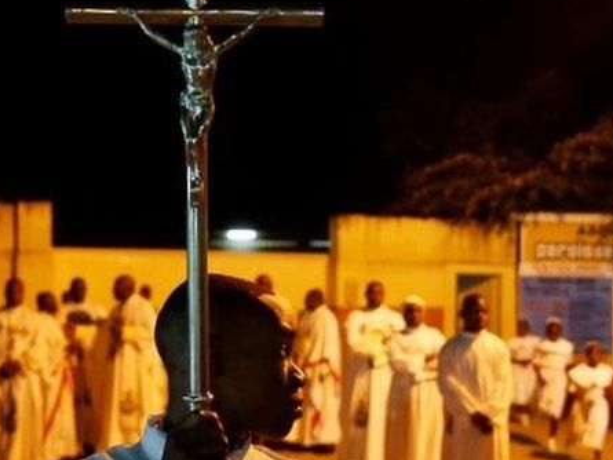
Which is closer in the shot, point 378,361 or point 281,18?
point 281,18

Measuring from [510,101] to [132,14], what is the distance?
21.3 meters

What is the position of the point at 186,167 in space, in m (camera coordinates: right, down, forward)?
(-0.21, -0.11, 2.26)

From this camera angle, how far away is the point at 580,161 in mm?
19537

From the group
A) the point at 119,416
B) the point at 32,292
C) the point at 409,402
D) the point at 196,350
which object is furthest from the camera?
the point at 32,292

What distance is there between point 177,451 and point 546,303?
16322 millimetres

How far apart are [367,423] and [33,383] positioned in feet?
11.4

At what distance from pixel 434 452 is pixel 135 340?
3802 millimetres

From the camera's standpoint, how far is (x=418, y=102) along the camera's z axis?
23.1 metres

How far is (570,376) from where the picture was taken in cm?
1439

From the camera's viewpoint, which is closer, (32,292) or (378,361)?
(378,361)

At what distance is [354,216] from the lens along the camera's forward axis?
17.9m

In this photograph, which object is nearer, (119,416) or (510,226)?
(119,416)

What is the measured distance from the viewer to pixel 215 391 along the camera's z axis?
2466mm

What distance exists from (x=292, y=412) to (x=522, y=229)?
632 inches

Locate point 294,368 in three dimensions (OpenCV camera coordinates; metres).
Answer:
(-0.02, 0.28, 2.54)

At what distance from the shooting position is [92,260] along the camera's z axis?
17.7 meters

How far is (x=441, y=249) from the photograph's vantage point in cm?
1829

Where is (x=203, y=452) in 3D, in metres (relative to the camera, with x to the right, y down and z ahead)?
(-0.17, 0.37, 2.10)

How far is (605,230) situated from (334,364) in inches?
205

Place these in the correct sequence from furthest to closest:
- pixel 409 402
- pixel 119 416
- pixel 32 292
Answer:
pixel 32 292 → pixel 119 416 → pixel 409 402

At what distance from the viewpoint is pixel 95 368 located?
14.0m

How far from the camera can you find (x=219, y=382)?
97.1 inches
